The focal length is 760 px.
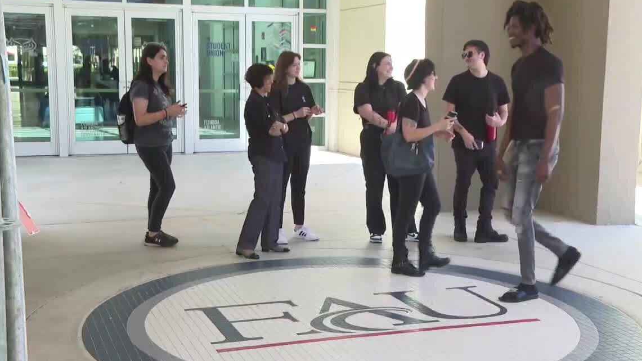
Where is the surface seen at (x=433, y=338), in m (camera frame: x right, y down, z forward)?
(0.60, 0.85, 4.09)

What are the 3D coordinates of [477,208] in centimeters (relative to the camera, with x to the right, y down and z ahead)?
(169, 30, 820)

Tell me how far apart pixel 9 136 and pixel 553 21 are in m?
6.99

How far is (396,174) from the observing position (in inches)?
206

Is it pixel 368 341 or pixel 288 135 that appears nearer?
pixel 368 341

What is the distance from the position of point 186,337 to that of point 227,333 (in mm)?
225

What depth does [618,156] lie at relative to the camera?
296 inches

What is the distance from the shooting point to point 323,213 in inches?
319

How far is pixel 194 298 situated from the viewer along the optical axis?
4.84m

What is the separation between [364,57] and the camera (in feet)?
44.5

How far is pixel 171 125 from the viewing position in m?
6.15

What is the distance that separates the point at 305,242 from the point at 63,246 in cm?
204

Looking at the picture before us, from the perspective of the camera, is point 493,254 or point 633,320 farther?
point 493,254

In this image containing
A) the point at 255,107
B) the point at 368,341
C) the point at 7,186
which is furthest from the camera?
the point at 255,107

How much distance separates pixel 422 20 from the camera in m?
12.4

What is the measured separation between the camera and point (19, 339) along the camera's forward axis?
230cm

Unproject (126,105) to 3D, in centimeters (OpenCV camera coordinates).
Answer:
(-154, -59, 607)

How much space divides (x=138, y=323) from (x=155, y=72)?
2.42 meters

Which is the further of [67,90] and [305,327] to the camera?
[67,90]

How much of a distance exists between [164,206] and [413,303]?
2.47 metres

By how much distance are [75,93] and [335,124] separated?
4811 mm

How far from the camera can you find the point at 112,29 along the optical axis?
43.8 ft

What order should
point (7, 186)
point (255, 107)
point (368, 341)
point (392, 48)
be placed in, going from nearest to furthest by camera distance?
1. point (7, 186)
2. point (368, 341)
3. point (255, 107)
4. point (392, 48)
